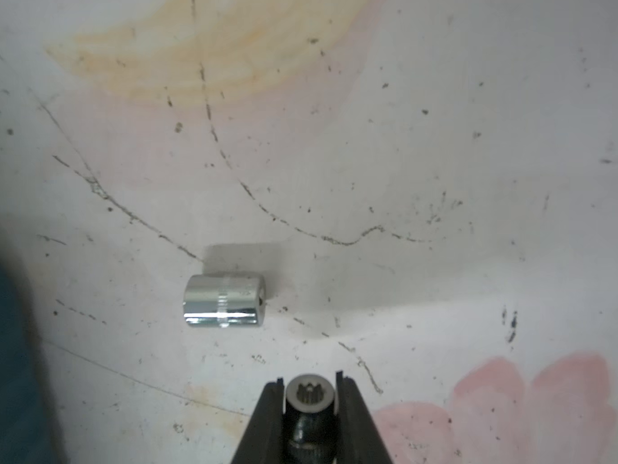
Report the depth value at point (91,386). I need it in cm. In camera coordinates, point (91,386) has a depth of 13.3 centimetres.
how far away is point (148,217) from point (5,260)
I need it in cm. The segment joining point (5,260) and point (148,217) has a length of 6.2 centimetres.
What distance separates point (492,275) from point (592,102) in cm? Measured in 3D, the distance from point (492,275) to point (592,102) is 6.3 centimetres.
Tell me the distance from the viewpoint to point (5,260). I need it in cm. The z-distance from the camera to point (5,260) is 11.8 centimetres.
Find the distance between point (416,39) and point (91,386). I need it in cm. Straight-line distance, point (416,39) to point (91,386): 18.1 centimetres.
Point (183,66) — depth in cm? The z-distance from the camera to point (183,66) is 10.0 centimetres.
